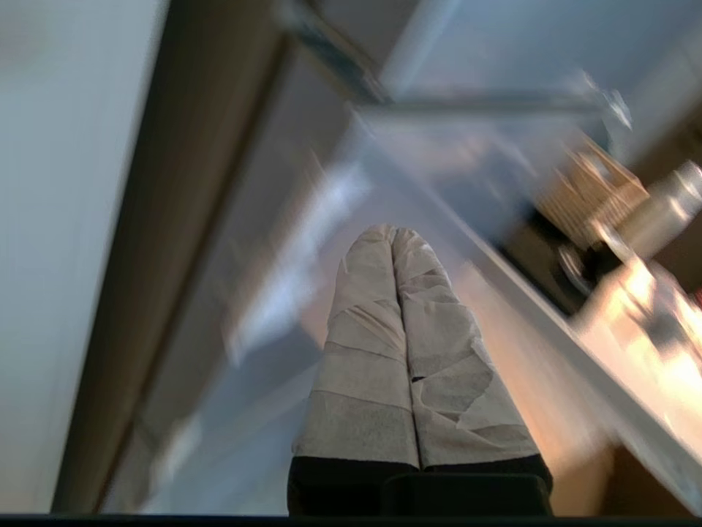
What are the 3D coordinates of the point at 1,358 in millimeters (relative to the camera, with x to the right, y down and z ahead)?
(-202, 55, 275)

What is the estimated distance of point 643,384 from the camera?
784mm

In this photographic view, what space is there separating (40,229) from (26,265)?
0.021 metres

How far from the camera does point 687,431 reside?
2.412 ft

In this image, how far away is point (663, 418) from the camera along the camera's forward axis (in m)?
0.730

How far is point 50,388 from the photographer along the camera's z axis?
34.2 cm

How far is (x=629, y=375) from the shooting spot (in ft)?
2.571

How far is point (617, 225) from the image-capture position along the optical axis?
998 mm

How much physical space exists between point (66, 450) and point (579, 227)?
953 mm

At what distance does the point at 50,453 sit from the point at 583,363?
732mm

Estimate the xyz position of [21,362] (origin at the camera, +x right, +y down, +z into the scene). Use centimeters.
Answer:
(-20.2, 6.1, 29.2)

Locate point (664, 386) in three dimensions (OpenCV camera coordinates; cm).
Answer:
(52.9, 20.7, 81.0)

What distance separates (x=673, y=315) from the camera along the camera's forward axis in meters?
0.939

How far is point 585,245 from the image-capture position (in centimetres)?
95.5

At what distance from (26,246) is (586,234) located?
970 mm

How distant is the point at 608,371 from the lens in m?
0.760
